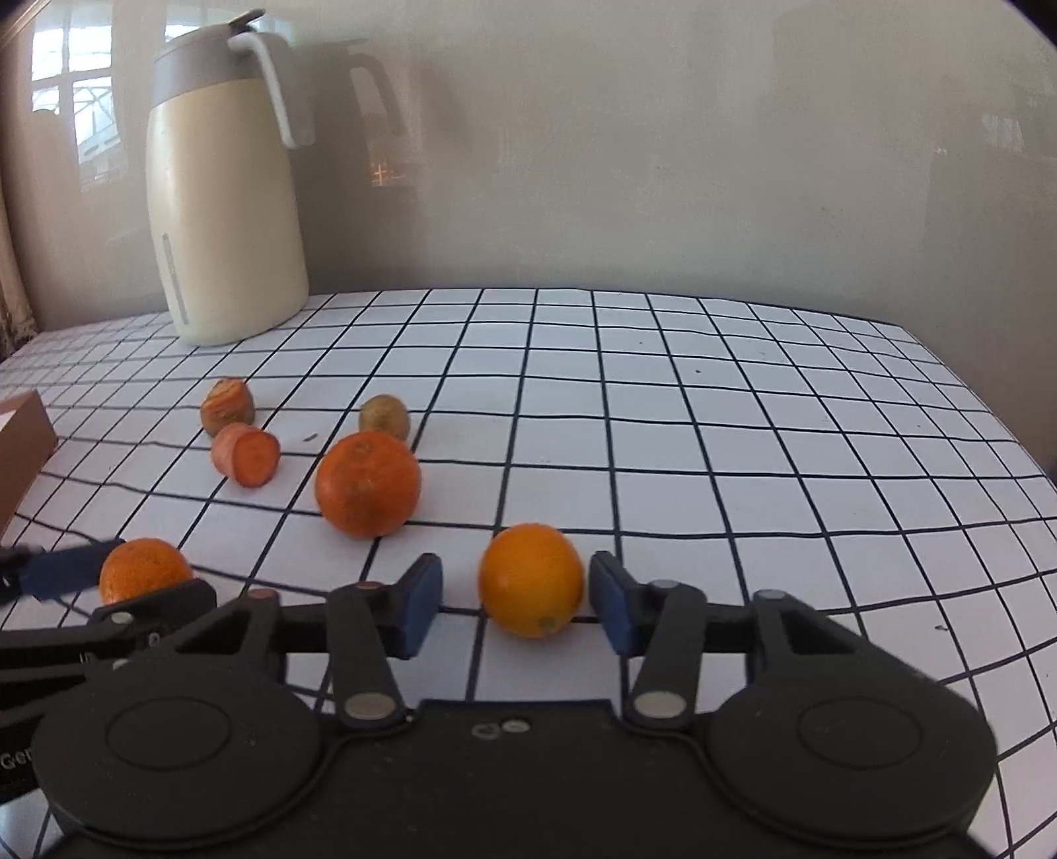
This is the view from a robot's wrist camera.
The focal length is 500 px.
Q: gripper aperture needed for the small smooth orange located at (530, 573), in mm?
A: Maybe 29 millimetres.
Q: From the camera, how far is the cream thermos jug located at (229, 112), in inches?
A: I'd estimate 10.3 inches.
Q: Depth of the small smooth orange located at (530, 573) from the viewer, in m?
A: That's 0.130 metres.
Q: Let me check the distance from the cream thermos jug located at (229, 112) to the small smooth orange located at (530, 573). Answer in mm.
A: Best guess: 390 millimetres.
